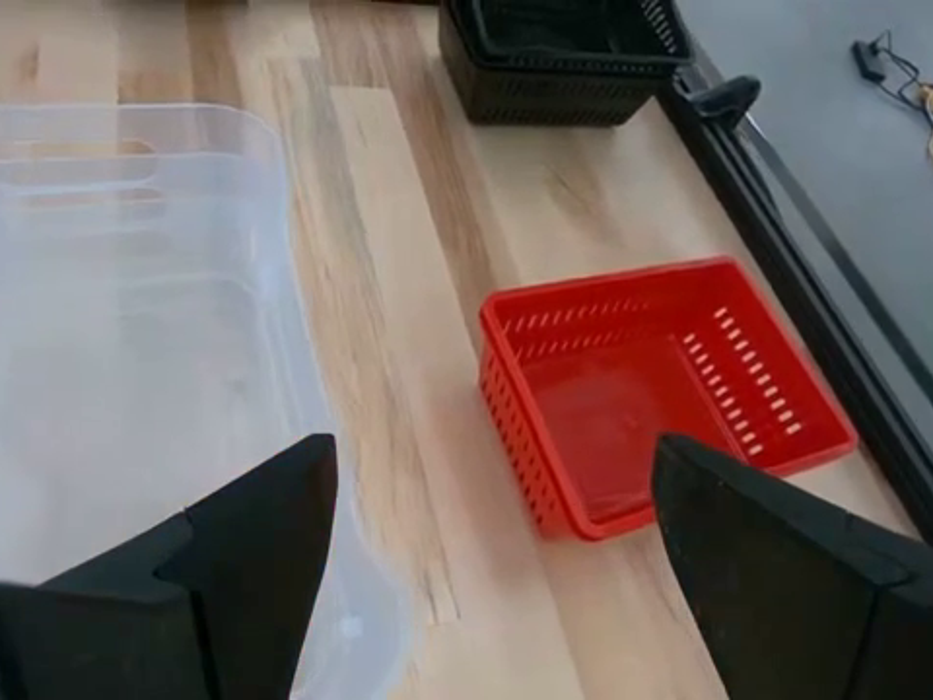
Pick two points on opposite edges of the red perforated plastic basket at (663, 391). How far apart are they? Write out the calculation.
True size ≈ 15.1 cm
Edge pixels: (499, 434), (786, 334)
Apparent size = √((786 - 499)² + (434 - 334)²) = 304 px
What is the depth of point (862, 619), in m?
0.06
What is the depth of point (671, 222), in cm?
43.6
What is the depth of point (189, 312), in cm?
31.6
